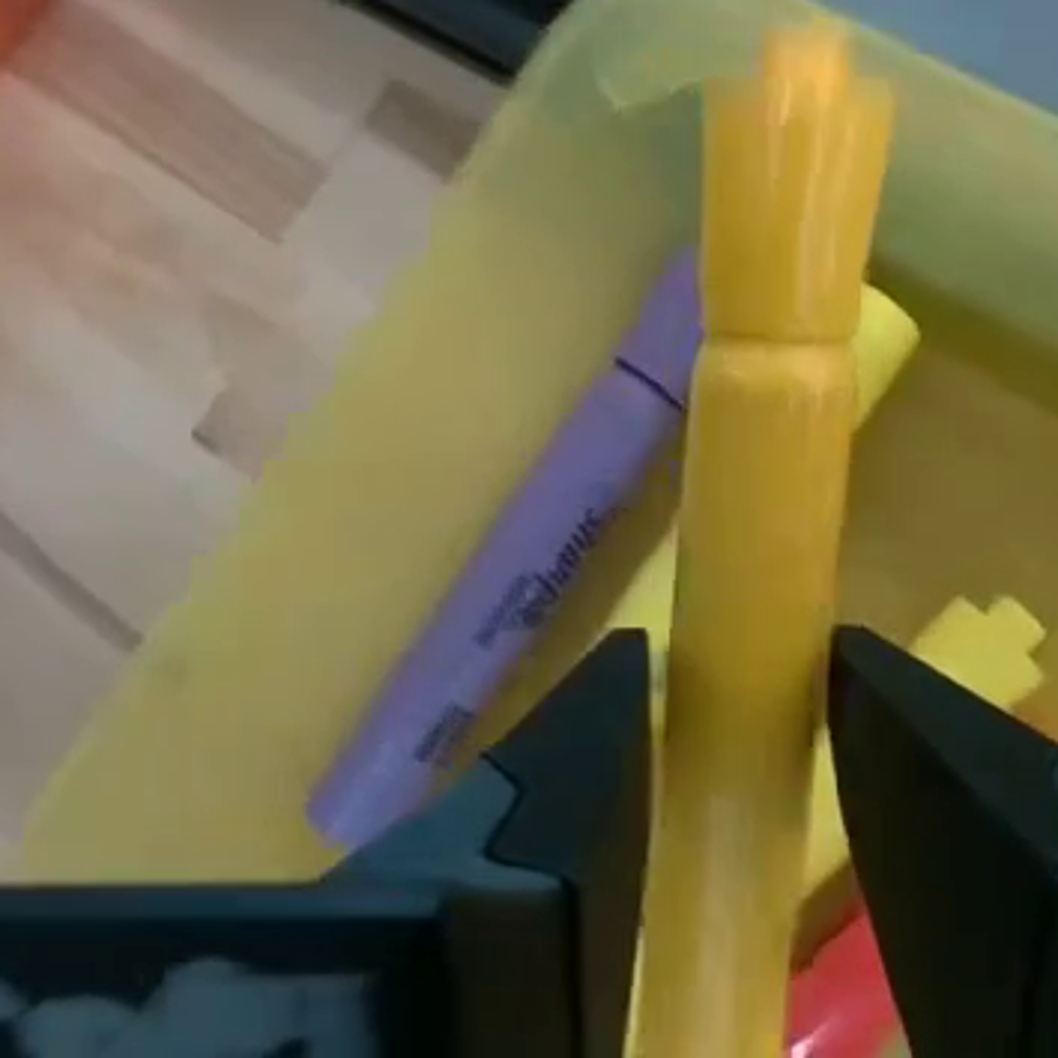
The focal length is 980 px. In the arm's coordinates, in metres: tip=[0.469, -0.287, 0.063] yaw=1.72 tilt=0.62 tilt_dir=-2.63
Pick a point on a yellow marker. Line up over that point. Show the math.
Yellow marker: at (778, 401)
Where the gripper would land: (758, 678)
Offset right in the image ~ 0.005 m
Offset up in the image ~ 0.026 m
Image right, in the arm's axes = (cos(yaw), sin(yaw)) = (cos(1.72), sin(1.72)) = (-0.149, 0.989)
Image up, in the arm's axes = (-sin(yaw), cos(yaw)) = (-0.989, -0.149)
Move = offset right * image right + offset up * image up = 0.005 * (-0.149, 0.989) + 0.026 * (-0.989, -0.149) = (-0.026, 0.001) m
Target = tip + move = (0.469, -0.287) + (-0.026, 0.001) = (0.443, -0.286) m
Distance to move = sqrt((-0.026)**2 + 0.001**2) = 0.026 m
Lined up before moving (within 0.02 m)? 0.026 >= 0.02, so no
